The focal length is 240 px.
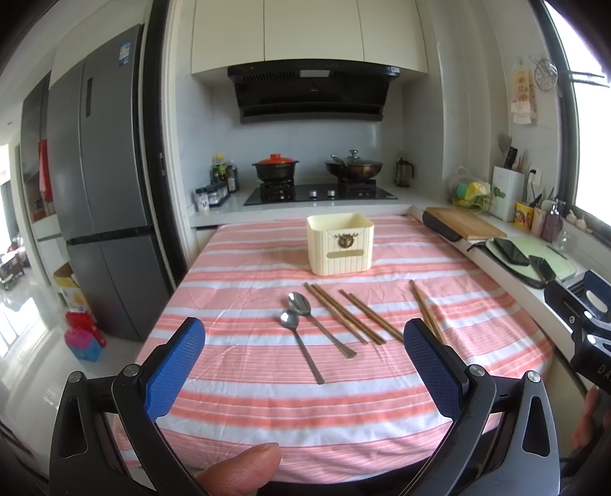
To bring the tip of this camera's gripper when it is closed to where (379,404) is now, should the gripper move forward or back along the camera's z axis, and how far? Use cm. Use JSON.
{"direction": "forward", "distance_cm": 14.5}

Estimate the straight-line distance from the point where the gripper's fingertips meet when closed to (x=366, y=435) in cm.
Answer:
24.3

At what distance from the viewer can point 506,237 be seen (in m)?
0.599

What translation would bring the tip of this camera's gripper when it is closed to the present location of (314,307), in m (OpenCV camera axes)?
(0.025, 0.083, 0.366)

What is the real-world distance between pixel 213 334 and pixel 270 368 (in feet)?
0.489

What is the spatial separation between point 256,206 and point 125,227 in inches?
26.75

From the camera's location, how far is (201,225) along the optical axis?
1.004 metres

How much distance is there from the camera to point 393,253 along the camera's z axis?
0.688 meters

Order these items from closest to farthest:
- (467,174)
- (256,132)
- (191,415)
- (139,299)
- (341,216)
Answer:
(191,415) → (341,216) → (467,174) → (139,299) → (256,132)

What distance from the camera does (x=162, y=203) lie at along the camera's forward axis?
0.873 metres

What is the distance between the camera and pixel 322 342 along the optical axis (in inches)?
15.93

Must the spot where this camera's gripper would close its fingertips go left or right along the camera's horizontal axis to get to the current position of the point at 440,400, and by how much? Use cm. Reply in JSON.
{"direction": "right", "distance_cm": 5.3}

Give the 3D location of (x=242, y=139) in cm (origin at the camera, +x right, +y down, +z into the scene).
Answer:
(-39.5, -73.5, 136.5)

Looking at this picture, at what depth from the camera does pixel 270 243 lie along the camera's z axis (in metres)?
0.804

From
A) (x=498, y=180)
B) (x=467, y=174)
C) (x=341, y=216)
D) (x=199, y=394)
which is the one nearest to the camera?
(x=199, y=394)

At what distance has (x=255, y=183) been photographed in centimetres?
149.7

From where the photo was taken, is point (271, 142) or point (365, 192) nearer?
point (365, 192)

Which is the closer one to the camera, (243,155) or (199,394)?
(199,394)

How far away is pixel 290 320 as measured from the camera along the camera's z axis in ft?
1.485

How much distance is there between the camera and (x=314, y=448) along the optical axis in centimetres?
22.3

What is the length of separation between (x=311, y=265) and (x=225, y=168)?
100.9cm

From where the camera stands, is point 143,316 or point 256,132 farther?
point 256,132

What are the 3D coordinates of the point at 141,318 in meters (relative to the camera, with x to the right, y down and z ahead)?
(-0.979, 0.397, 1.143)

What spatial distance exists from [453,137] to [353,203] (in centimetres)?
68.3

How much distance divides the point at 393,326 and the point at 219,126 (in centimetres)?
150.0

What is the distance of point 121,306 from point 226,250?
3.246 feet

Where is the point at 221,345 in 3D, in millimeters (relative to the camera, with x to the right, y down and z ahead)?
(-154, 174, 401)
